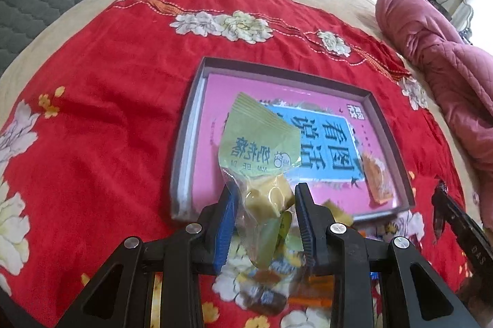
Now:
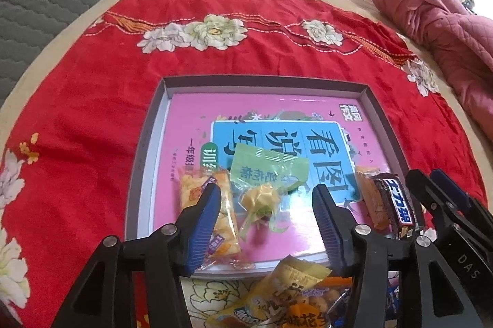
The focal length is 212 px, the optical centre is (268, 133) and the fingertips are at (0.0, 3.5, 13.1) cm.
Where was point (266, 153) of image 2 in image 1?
[291, 133]
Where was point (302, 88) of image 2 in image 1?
[319, 86]
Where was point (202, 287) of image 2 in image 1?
[236, 243]
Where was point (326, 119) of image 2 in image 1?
[336, 114]
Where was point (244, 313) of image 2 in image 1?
[279, 263]
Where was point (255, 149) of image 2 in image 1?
[282, 128]
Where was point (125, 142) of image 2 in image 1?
[165, 107]
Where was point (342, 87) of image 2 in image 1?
[351, 90]
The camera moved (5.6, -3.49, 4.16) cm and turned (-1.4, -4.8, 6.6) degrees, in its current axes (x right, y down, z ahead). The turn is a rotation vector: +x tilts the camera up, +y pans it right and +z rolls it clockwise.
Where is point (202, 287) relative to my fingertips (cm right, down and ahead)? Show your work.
Same point in image 1: (236, 243)
Lens distortion: too large to triangulate
Depth ≈ 14.6 cm
Right of the camera ≈ -5.8 cm
Down from the camera ≈ 13.8 cm
Offset = (right, down, depth) − fingertips = (-5.8, 13.8, 14.6) − (0.0, 3.5, 13.1) = (-5.8, 10.3, 1.5) cm
Between the fingers? no
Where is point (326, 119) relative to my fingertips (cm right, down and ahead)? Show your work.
Same point in image 1: (336, 114)
Lens distortion: too large to triangulate
Depth ≈ 28.3 cm
Right of the camera ≈ 7.9 cm
Down from the camera ≈ -2.0 cm
Offset = (right, down, depth) − fingertips = (7.9, -2.0, 28.3) − (0.0, 3.5, 13.1) = (7.9, -5.5, 15.2) cm
Between the fingers? no
